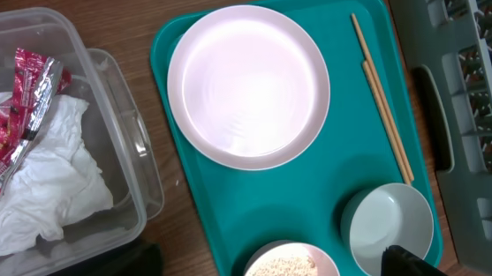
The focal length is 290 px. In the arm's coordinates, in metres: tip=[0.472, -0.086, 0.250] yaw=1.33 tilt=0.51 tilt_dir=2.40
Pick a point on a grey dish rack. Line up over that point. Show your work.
Grey dish rack: at (478, 39)
Going straight down, the gripper lands at: (216, 181)
Gap right in the image ≈ 0.268 m
Gap up in the image ≈ 0.159 m
Image right, in the arm's axes = (cos(yaw), sin(yaw)) = (cos(1.33), sin(1.33)) = (0.238, 0.971)
Image up, in the arm's axes = (-sin(yaw), cos(yaw)) = (-0.971, 0.238)
Move = gap right × image right + gap up × image up = 0.268 × (0.238, 0.971) + 0.159 × (-0.971, 0.238) = (-0.091, 0.298) m
Goal = tip + move = (0.472, -0.086) + (-0.091, 0.298) = (0.381, 0.212) m
Distance to move = √((-0.091)² + 0.298²) = 0.312 m
Lined up to begin with (within 0.02 m)? 0.312 ≥ 0.02, so no
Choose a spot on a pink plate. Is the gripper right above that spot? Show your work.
Pink plate: at (248, 82)
Going straight down, the gripper lands at: (216, 181)
Gap right in the image ≈ 0.036 m
Gap up in the image ≈ 0.118 m
Image right, in the arm's axes = (cos(yaw), sin(yaw)) = (cos(1.33), sin(1.33)) = (0.238, 0.971)
Image up, in the arm's axes = (-sin(yaw), cos(yaw)) = (-0.971, 0.238)
Move = gap right × image right + gap up × image up = 0.036 × (0.238, 0.971) + 0.118 × (-0.971, 0.238) = (-0.106, 0.063) m
Goal = tip + move = (0.472, -0.086) + (-0.106, 0.063) = (0.366, -0.023) m
Distance to move = √((-0.106)² + 0.063²) = 0.123 m
Lined up (within 0.02 m)? 0.123 ≥ 0.02, so no
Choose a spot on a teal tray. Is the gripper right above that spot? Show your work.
Teal tray: at (282, 203)
Going straight down, the gripper lands at: (216, 181)
Gap right in the image ≈ 0.081 m
Gap up in the image ≈ -0.028 m
Image right, in the arm's axes = (cos(yaw), sin(yaw)) = (cos(1.33), sin(1.33)) = (0.238, 0.971)
Image up, in the arm's axes = (-sin(yaw), cos(yaw)) = (-0.971, 0.238)
Move = gap right × image right + gap up × image up = 0.081 × (0.238, 0.971) + (-0.028) × (-0.971, 0.238) = (0.046, 0.072) m
Goal = tip + move = (0.472, -0.086) + (0.046, 0.072) = (0.518, -0.014) m
Distance to move = √(0.046² + 0.072²) = 0.085 m
Lined up (within 0.02 m)? 0.085 ≥ 0.02, so no
